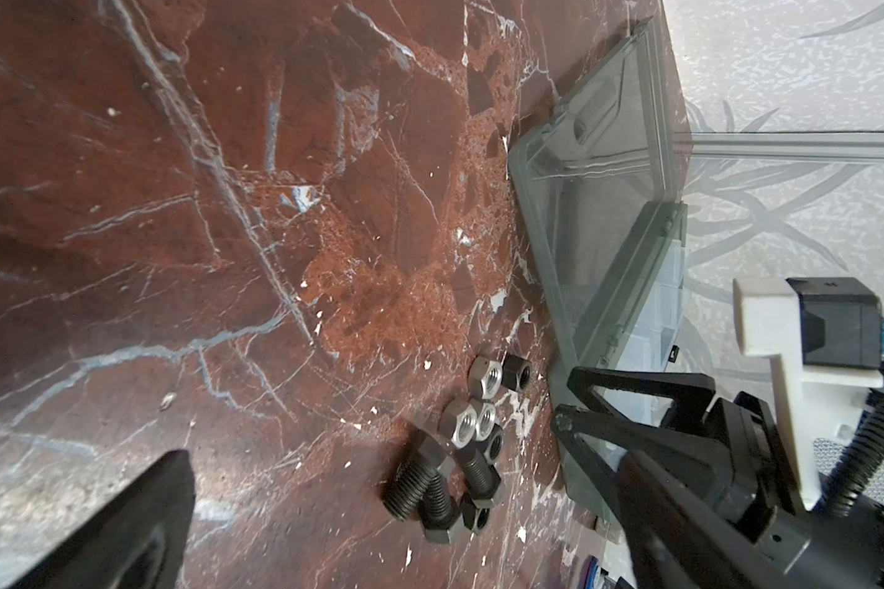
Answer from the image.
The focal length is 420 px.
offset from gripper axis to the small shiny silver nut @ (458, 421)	3.1 centimetres to the right; 11.9 centimetres down
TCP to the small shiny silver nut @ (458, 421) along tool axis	11.8 centimetres
